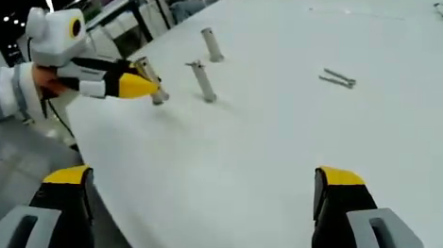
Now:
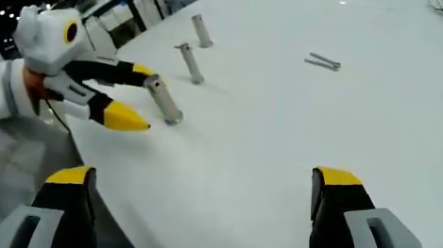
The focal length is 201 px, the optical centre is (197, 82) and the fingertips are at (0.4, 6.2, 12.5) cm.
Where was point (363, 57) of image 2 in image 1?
[374, 71]
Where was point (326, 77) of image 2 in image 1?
[339, 93]
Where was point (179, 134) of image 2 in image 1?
[187, 146]
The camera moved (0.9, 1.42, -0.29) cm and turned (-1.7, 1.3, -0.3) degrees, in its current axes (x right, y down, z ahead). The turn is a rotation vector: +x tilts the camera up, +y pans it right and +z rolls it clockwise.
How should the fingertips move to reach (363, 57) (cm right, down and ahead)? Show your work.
Same point in image 1: (374, 71)
Lens distortion: too large to triangulate
Estimated depth ≈ 20.6 cm
Right of the camera ≈ 22.9 cm
Down from the camera ≈ -3.5 cm
From the fingertips = (right, down, depth) − fingertips = (22.9, -3.5, 20.6) − (0.4, 6.2, 12.5) = (22.5, -9.7, 8.1) cm
Is that point where the fingertips would close? no
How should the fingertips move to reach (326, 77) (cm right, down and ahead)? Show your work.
Same point in image 1: (339, 93)
Lens distortion: too large to triangulate
Estimated depth ≈ 20.8 cm
Right of the camera ≈ 15.6 cm
Down from the camera ≈ -0.6 cm
From the fingertips = (right, down, depth) − fingertips = (15.6, -0.6, 20.8) − (0.4, 6.2, 12.5) = (15.2, -6.8, 8.3) cm
Is that point where the fingertips would close? no
